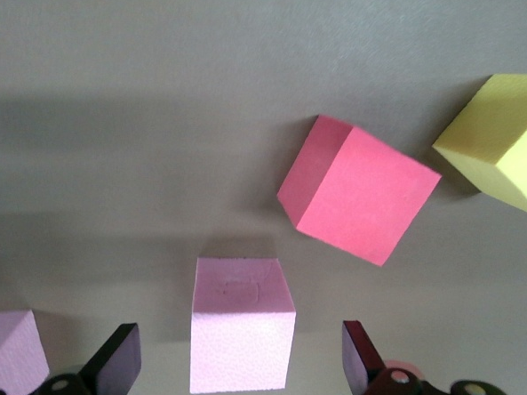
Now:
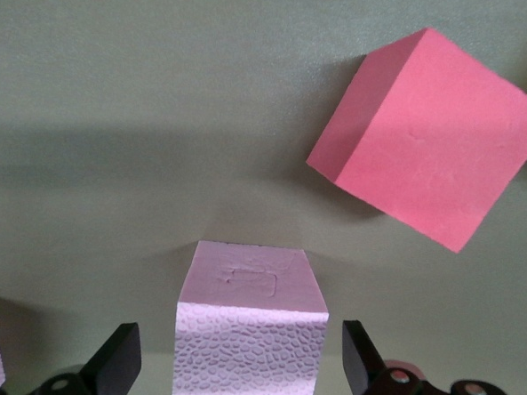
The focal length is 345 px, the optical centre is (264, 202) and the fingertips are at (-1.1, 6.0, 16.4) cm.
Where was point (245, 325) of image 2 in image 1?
[239, 324]
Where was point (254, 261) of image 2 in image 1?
[241, 273]
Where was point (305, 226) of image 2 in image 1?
[278, 241]
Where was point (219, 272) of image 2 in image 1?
[217, 285]
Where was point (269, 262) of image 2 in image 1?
[253, 273]
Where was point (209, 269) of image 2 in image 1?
[209, 283]
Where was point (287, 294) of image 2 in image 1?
[267, 299]
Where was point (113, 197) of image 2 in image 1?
[128, 230]
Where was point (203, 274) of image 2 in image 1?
[206, 288]
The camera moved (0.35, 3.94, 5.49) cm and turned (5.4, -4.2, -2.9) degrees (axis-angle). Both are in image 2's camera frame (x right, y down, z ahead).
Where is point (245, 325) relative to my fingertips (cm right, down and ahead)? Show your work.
Match in image 1: (239, 324)
Lens distortion: small
With the camera's turn undone = (239, 324) rotated by (-5.4, 4.2, 2.9) degrees = (257, 361)
Parallax in y = 361 - 325 = 36 px
Pixels from centre = 361 - 202 = 159 px
Depth = (focal length · move down - pixels from centre · move ahead) / parallax = (345 · 3.94 - 159 · 5.49) / 36 = (1359.3 - 872.91) / 36 = 486.39 / 36 = 13.5 cm
Right of the camera = (x - centre x) · depth / focal length = (245 - 264) · 13.5 / 345 = -0.7 cm
Down from the camera = (y - centre y) · depth / focal length = (325 - 202) · 13.5 / 345 = 4.8 cm
Offset = (right, down, depth) - fingertips = (-0.7, 4.8, 13.5) - (-1.1, 6.0, 16.4) = (0.4, -1.2, -2.9) cm
Would the fingertips close on that exact spot? maybe
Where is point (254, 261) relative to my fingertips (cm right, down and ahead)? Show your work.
Match in image 1: (241, 273)
Lens distortion: small
With the camera's turn undone = (241, 273) rotated by (-5.4, 4.2, 2.9) degrees = (262, 307)
Parallax in y = 307 - 261 = 46 px
Pixels from centre = 307 - 202 = 105 px
Depth = (focal length · move down - pixels from centre · move ahead) / parallax = (345 · 3.94 - 105 · 5.49) / 46 = (1359.3 - 576.45) / 46 = 782.85 / 46 = 17.0 cm
Right of the camera = (x - centre x) · depth / focal length = (254 - 264) · 17.0 / 345 = -0.5 cm
Down from the camera = (y - centre y) · depth / focal length = (261 - 202) · 17.0 / 345 = 2.9 cm
Offset = (right, down, depth) - fingertips = (-0.5, 2.9, 17.0) - (-1.1, 6.0, 16.4) = (0.6, -3.1, 0.6) cm
Would the fingertips close on that exact spot? no
